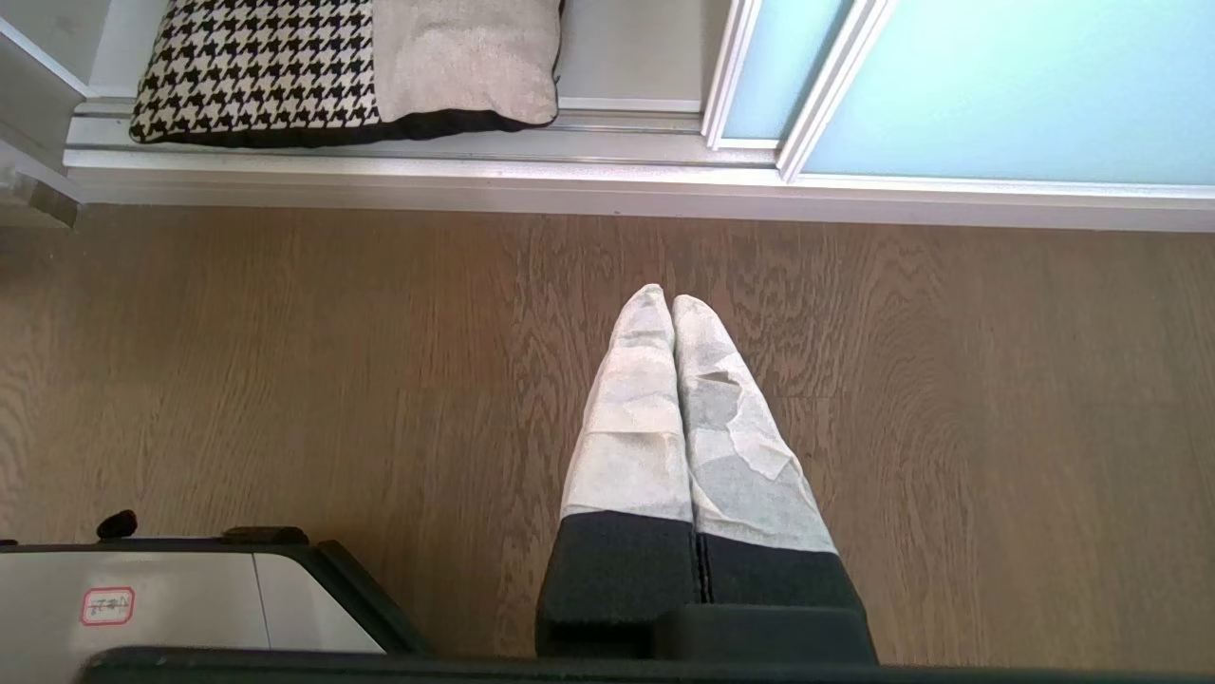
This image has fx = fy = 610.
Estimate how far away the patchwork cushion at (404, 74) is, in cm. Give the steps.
Actual span ≈ 39.6 cm
Edge pixels: (142, 74), (555, 74)
Apparent span = 555 − 142 = 413 px
Depth = focal length × actual span / apparent span = 610 × 39.6 / 413 = 58.5 cm
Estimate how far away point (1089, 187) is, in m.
0.67
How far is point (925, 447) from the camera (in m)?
0.68
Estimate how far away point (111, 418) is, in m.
0.68
